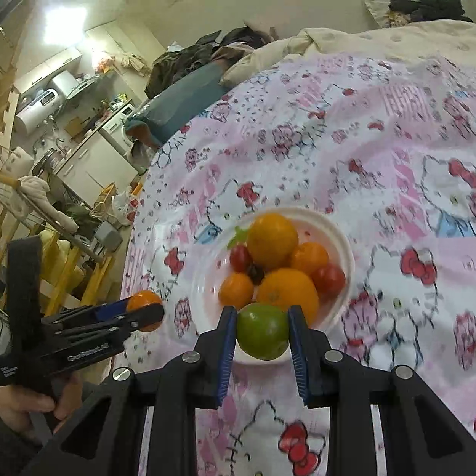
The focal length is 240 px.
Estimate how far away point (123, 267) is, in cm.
144.3
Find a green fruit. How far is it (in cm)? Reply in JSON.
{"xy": [261, 330], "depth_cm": 11.2}
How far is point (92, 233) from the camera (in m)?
1.856
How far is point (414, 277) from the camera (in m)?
0.192
